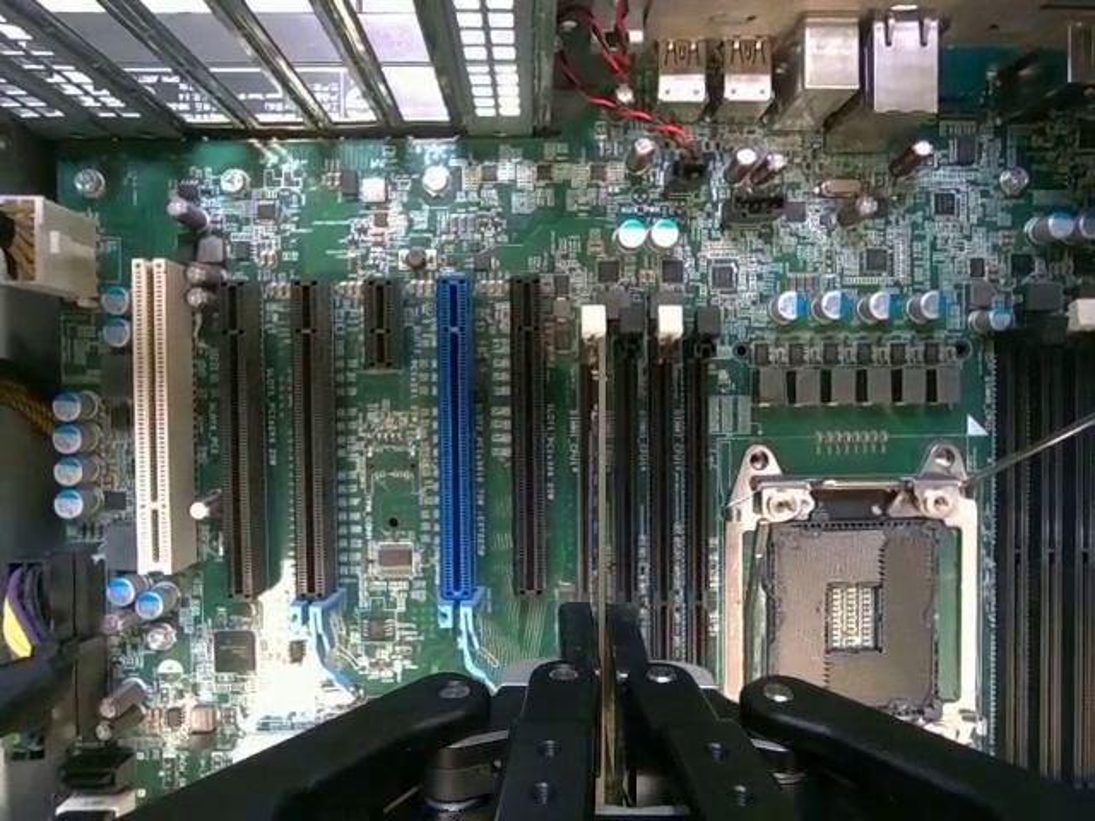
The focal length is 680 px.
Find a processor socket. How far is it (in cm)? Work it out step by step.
Position in the image: (851, 599)
Edge pixels: (724, 591), (979, 591)
Span in the image = 979 - 724 = 255 px
True span ≈ 7.7 cm
Distance = focal length · true span / span in the image = 680 · 7.7 / 255 = 20.5 cm
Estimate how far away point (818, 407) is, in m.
0.198
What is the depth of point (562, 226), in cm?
19.6
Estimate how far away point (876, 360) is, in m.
0.198
